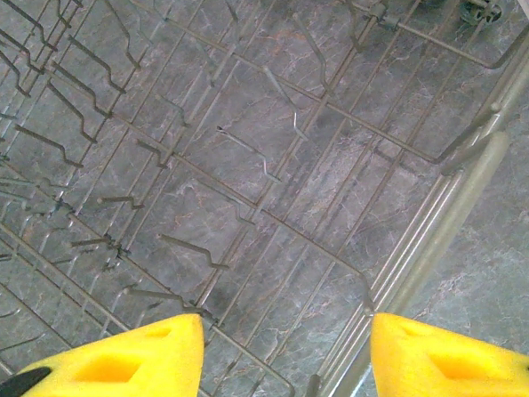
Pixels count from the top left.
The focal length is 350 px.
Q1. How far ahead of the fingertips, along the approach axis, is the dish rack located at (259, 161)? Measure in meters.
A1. Around 0.259m forward.

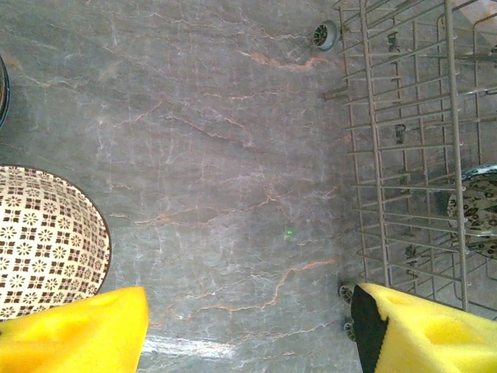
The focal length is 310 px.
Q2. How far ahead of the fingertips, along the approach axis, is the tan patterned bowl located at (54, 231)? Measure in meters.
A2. Around 0.133m forward.

